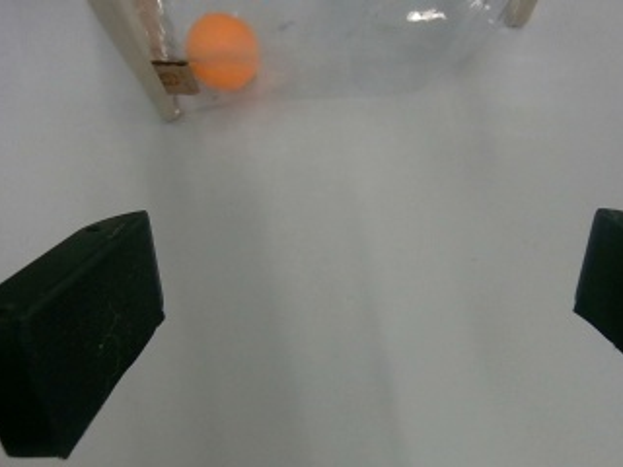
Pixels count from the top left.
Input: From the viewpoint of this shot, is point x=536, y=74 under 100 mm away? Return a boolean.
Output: false
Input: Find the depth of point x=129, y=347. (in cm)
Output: 8.0
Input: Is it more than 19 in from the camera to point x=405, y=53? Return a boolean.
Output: false
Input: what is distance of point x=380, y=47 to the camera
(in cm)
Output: 26.3
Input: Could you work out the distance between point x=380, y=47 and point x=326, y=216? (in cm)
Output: 11.2
